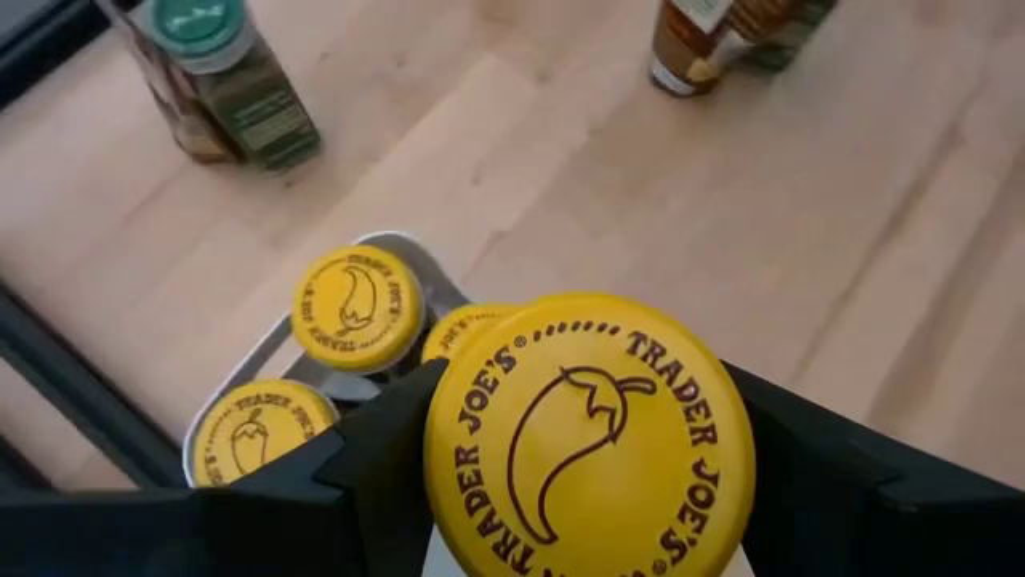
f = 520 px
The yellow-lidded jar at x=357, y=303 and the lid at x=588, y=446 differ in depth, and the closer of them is the lid.
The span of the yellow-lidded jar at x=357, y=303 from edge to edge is 4.7 centimeters.
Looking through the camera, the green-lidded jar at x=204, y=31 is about 22.5 centimeters away.
